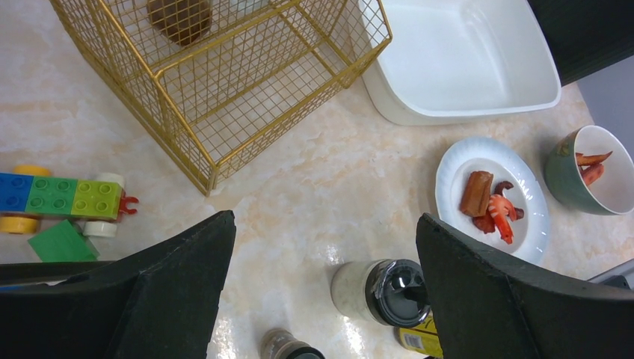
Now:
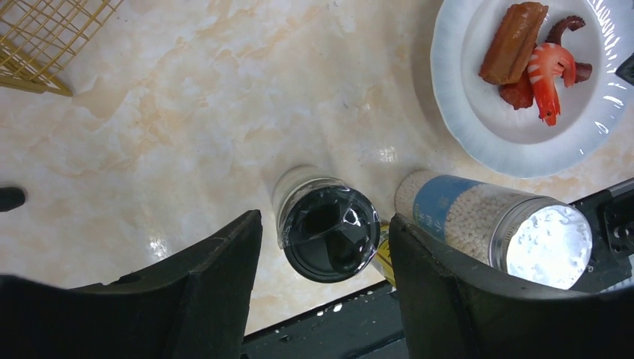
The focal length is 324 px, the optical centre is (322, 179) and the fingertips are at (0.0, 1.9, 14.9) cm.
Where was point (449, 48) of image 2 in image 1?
[444, 191]
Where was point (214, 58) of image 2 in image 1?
[300, 183]
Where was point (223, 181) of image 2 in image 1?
[297, 269]
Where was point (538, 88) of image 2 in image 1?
[497, 220]
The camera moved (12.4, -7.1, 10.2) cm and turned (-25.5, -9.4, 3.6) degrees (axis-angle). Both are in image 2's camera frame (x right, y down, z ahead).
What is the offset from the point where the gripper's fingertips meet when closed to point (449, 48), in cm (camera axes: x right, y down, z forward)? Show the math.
In image 1: (444, 191)
Lens distortion: small
Corrected for the turn = (444, 191) rotated by (25.5, 9.4, -3.6) degrees = (522, 21)
Parallax in x = 522 - 449 = 73 px
Pixels from centre = 522 - 322 = 200 px
Depth = (focal length × move right - pixels from centre × move ahead) / parallax = (324 × 12.4 - 200 × 10.2) / 73 = (4017.6 - 2040) / 73 = 1977.6 / 73 = 27.1 cm
Right of the camera ≈ 10.8 cm
Down from the camera ≈ -11.1 cm
From the fingertips = (right, down, depth) - fingertips = (10.8, -11.1, 27.1) - (0.0, 1.9, 14.9) = (10.8, -13.0, 12.2) cm
Between the fingers? no
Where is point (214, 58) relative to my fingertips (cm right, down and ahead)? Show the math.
In image 1: (300, 183)
Lens distortion: small
Corrected for the turn = (300, 183) rotated by (25.5, 9.4, -3.6) degrees = (350, 29)
Parallax in x = 350 - 214 = 136 px
Pixels from centre = 350 - 322 = 28 px
Depth = (focal length × move right - pixels from centre × move ahead) / parallax = (324 × 12.4 - 28 × 10.2) / 136 = (4017.6 - 285.6) / 136 = 3732 / 136 = 27.4 cm
Right of the camera = (x - centre x) × depth / focal length = (214 - 322) × 27.4 / 324 = -9.1 cm
Down from the camera = (y - centre y) × depth / focal length = (58 - 179) × 27.4 / 324 = -10.2 cm
From the fingertips = (right, down, depth) - fingertips = (-9.1, -10.2, 27.4) - (0.0, 1.9, 14.9) = (-9.1, -12.1, 12.5) cm
Between the fingers? no
